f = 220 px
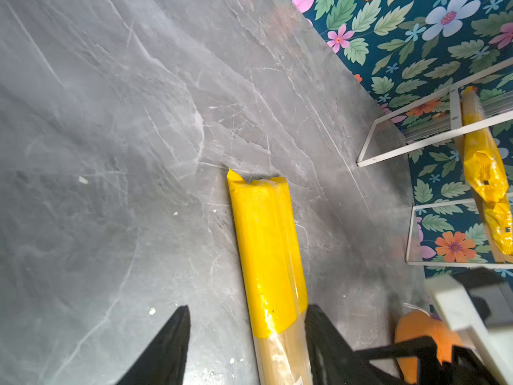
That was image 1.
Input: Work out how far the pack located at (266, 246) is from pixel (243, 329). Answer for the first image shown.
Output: Looks like 8 cm.
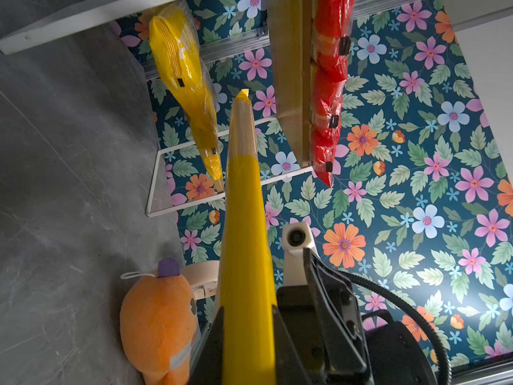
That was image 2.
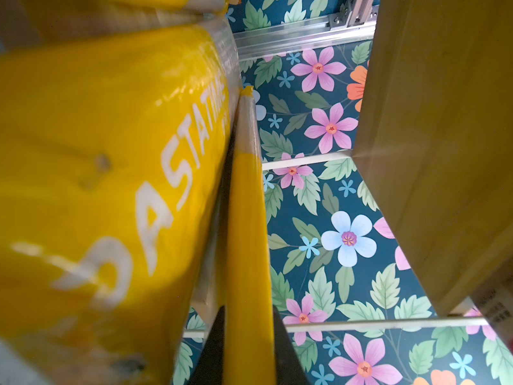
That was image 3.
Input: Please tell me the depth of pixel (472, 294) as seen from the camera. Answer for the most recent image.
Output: 13 cm.
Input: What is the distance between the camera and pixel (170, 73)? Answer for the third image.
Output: Somewhere near 7 cm.
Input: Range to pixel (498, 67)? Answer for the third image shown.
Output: It's about 11 cm away.
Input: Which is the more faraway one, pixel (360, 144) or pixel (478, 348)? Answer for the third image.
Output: Pixel (478, 348) is the farther one.
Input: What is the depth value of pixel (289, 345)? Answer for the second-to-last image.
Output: The depth is 7 cm.
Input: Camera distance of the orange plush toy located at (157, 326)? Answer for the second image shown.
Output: 25 cm or so.
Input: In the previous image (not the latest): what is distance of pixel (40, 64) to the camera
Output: Somewhere near 26 cm.
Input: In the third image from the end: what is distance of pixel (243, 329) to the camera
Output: It's about 22 cm away.
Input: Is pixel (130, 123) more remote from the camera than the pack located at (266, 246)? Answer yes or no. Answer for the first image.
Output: No
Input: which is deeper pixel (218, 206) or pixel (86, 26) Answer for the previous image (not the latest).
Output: Pixel (218, 206), I'd say.
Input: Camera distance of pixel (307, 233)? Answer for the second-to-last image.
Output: I'd estimate 25 cm.
